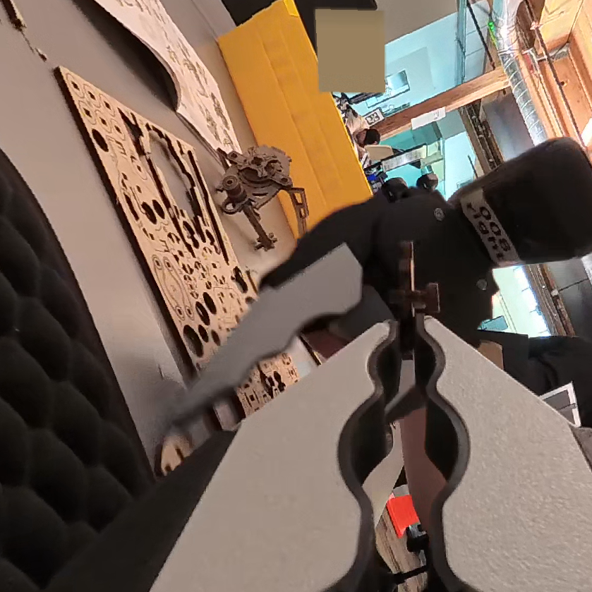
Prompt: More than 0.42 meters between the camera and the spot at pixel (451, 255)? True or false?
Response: False.

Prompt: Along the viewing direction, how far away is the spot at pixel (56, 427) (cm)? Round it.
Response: 14 centimeters.

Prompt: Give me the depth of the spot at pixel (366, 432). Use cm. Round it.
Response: 10 centimeters.

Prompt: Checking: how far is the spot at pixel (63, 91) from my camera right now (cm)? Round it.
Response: 28 centimeters.

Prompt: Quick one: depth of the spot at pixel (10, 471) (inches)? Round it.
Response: 5 inches.

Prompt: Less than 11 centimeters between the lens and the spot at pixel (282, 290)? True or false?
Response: False.

